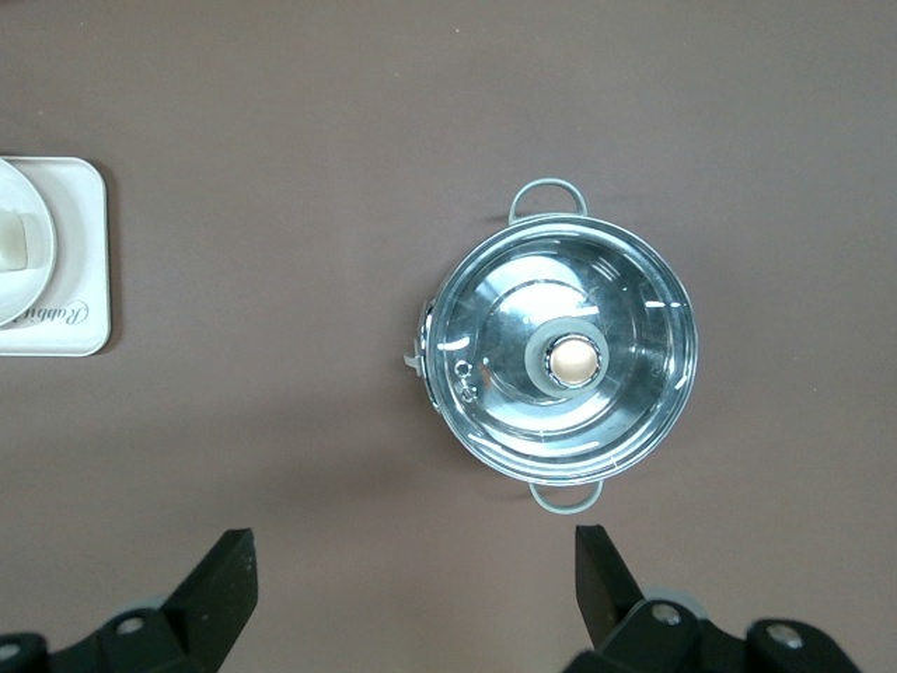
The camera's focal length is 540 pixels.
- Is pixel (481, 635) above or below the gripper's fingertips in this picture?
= below
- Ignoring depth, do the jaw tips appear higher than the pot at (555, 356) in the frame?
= no
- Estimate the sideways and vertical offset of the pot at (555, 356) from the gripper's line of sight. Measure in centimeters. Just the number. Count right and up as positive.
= [9.5, 1.5]
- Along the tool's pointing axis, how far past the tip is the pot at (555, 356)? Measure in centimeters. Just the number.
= 26.5
